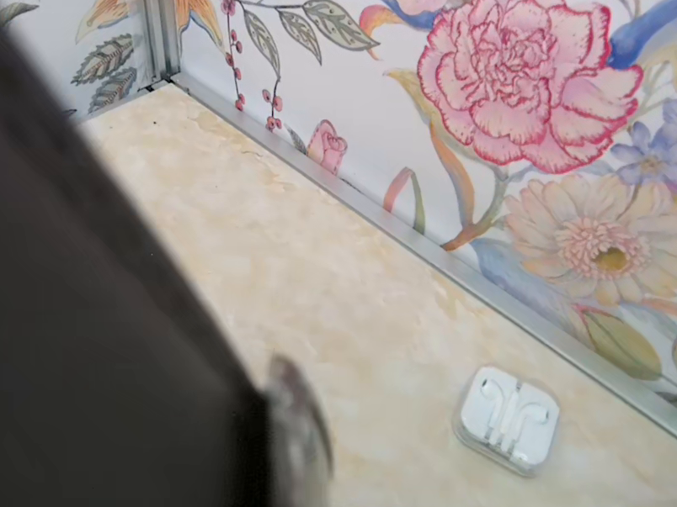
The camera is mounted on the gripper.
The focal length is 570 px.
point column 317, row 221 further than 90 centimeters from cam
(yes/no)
no
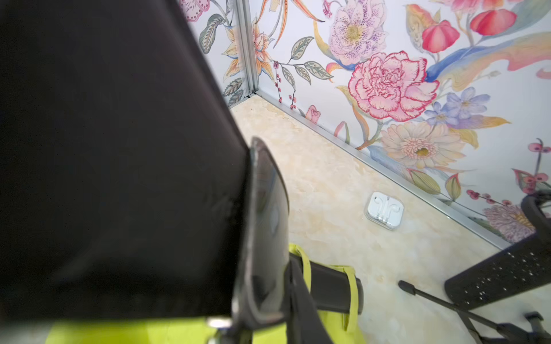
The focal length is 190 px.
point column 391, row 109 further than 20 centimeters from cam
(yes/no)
yes
